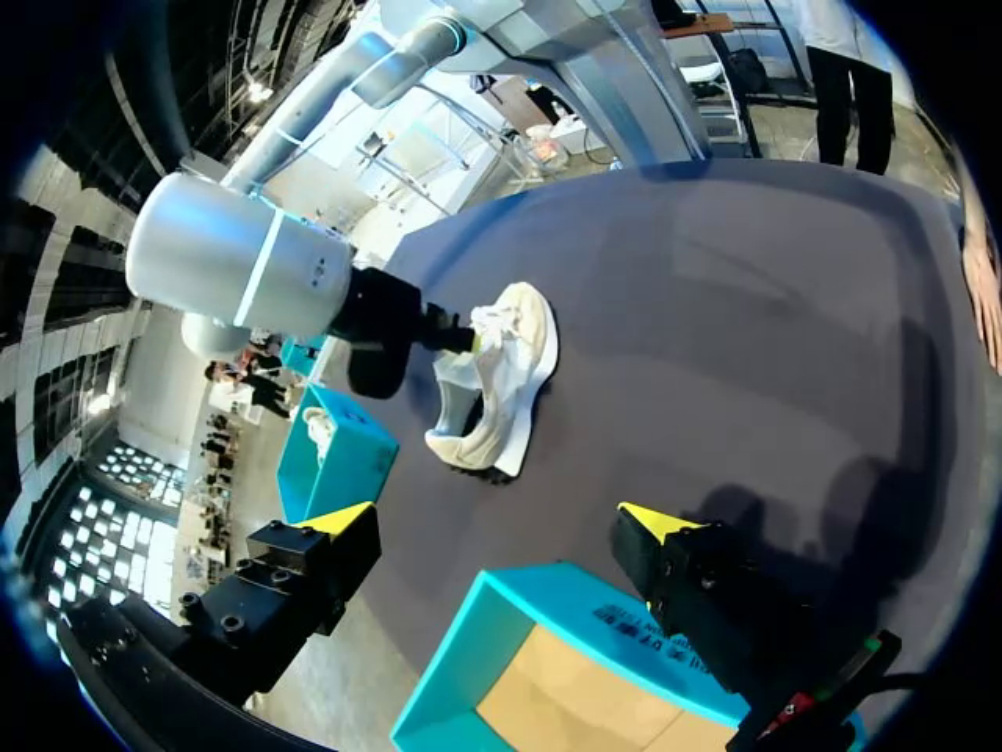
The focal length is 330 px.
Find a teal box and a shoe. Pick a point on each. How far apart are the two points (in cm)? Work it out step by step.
Teal box: at (315, 489), depth ≈ 52.5 cm
Shoe: at (512, 361), depth ≈ 40.7 cm
Offset across the image ≈ 42.0 cm
Depth offset = 52.5 − 40.7 = 11.8 cm
Straight-line distance = √(offset across the image² + depth offset²) = √(42.0² + 11.8²) = 43.6 cm
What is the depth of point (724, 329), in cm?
30.6
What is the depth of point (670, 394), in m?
0.328
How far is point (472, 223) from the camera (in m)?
0.817
